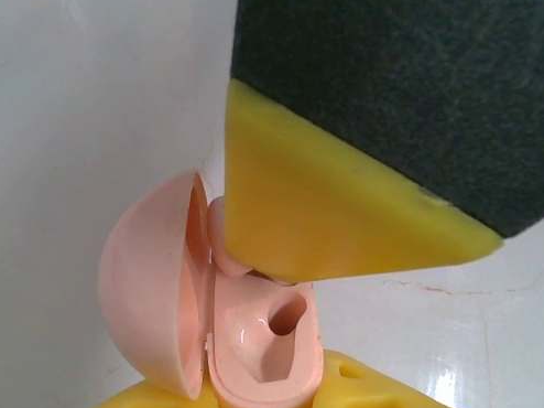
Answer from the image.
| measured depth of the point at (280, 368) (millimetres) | 75 |
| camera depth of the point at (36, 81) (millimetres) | 283 |
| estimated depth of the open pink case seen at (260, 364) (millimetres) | 75 |
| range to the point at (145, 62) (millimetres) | 309 |
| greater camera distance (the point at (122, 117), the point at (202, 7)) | point at (202, 7) |
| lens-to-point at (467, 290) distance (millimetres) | 234 |
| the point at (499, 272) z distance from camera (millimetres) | 244 |
